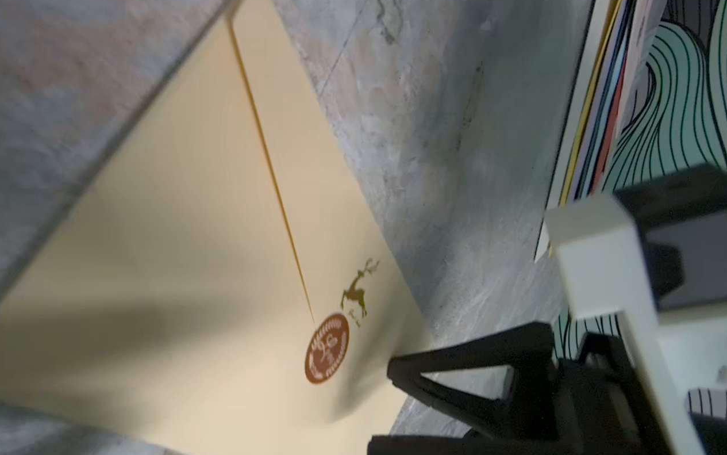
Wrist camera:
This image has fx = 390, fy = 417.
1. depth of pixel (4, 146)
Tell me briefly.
Maybe 6.3 centimeters.
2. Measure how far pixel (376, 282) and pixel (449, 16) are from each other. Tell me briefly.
Looks like 11.0 centimeters.
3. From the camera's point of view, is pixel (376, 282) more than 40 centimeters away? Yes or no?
No.
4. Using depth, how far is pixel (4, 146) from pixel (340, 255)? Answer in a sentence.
The distance is about 11.2 centimeters.
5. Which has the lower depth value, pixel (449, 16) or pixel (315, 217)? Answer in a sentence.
It looks like pixel (315, 217) is nearer.
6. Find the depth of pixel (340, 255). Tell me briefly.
15.7 centimeters.
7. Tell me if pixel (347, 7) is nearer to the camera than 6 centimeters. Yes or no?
No.
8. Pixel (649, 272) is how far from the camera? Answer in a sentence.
The depth is 14.2 centimeters.
